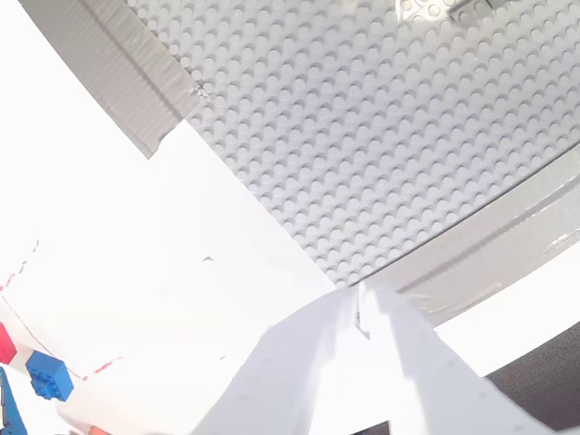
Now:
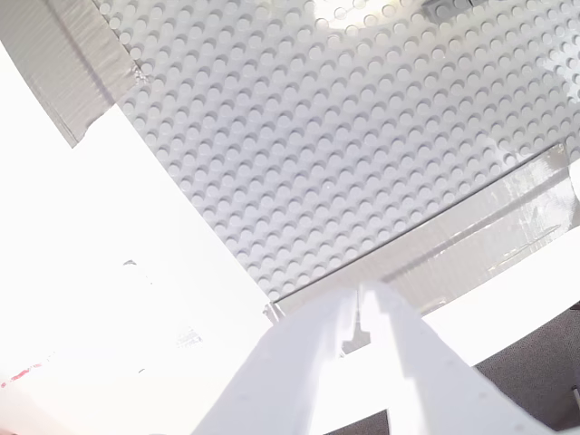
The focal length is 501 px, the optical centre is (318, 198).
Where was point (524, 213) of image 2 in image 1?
[568, 201]
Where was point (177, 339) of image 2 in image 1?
[253, 328]
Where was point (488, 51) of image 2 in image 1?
[515, 50]
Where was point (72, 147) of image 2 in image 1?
[147, 158]
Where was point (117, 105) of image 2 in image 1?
[185, 120]
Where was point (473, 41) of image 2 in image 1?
[500, 42]
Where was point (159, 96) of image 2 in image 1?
[222, 110]
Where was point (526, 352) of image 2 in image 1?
out of view
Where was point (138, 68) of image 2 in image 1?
[200, 87]
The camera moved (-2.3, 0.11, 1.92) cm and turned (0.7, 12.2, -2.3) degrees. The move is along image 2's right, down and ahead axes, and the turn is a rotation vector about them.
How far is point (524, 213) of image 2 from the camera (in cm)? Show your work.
Match in image 1: (568, 201)
Lens distortion: too large to triangulate
Estimated depth ≈ 21.1 cm
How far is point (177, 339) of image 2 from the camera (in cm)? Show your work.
Match in image 1: (253, 328)
Lens distortion: too large to triangulate
Estimated depth ≈ 23.5 cm
